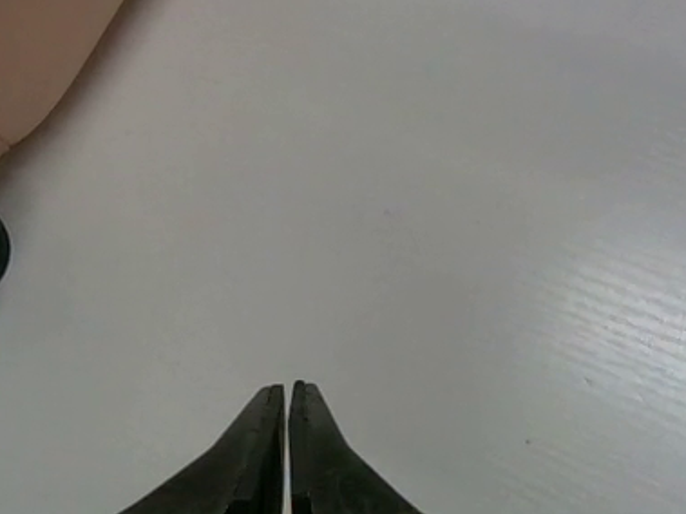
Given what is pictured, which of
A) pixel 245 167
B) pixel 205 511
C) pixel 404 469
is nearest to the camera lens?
pixel 205 511

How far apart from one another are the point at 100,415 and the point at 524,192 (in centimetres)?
20.3

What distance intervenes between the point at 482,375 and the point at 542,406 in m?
0.025

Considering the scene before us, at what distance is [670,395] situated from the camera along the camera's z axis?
0.258 m

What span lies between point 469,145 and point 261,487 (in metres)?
0.236

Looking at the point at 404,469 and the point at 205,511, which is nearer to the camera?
the point at 205,511

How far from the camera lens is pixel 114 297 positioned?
0.320m

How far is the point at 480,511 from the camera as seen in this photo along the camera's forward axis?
260 mm

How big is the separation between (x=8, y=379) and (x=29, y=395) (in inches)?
0.58

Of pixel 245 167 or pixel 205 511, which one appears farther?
pixel 245 167

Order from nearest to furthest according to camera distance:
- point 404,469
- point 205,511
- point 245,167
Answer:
1. point 205,511
2. point 404,469
3. point 245,167

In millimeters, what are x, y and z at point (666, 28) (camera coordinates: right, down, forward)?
(132, -93, 302)

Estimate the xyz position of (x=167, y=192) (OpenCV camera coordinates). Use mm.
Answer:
(-81, -29, 331)

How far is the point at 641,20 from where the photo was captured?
0.306 meters

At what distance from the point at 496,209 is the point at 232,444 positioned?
21.0cm

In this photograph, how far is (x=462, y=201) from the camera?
299 mm

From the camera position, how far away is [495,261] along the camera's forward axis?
288mm

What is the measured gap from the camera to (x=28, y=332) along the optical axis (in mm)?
325

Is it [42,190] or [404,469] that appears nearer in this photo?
[404,469]

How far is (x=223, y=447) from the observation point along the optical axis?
0.345 ft

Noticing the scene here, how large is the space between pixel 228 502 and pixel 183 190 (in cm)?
26.0

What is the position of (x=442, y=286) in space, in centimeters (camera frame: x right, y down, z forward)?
(4.0, 1.2, 28.9)

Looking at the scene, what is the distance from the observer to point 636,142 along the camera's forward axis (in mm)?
290
